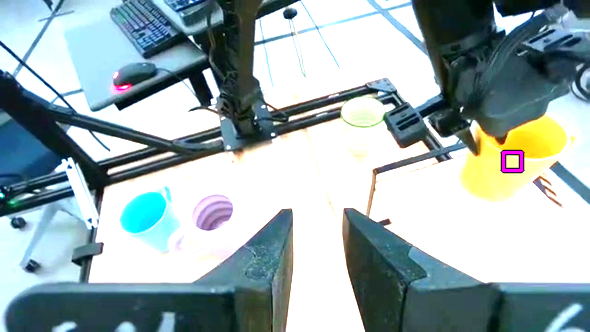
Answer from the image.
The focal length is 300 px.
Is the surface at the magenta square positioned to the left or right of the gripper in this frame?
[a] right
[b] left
a
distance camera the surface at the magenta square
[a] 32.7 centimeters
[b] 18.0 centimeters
a
